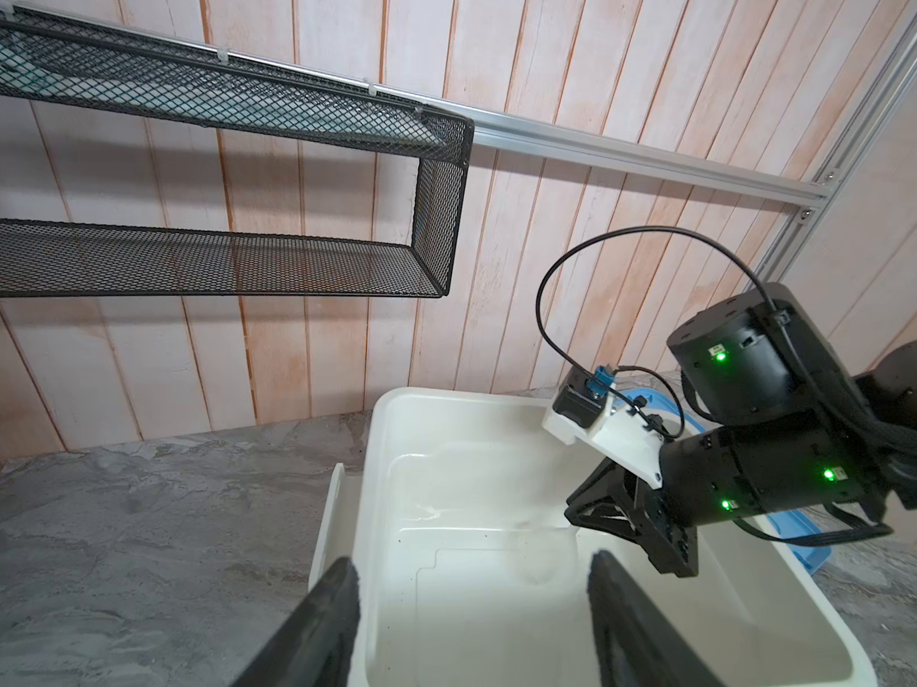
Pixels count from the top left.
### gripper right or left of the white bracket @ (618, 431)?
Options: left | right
left

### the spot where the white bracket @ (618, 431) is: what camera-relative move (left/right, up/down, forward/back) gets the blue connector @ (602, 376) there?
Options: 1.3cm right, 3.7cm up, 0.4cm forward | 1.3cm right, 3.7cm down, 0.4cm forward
1.3cm right, 3.7cm down, 0.4cm forward

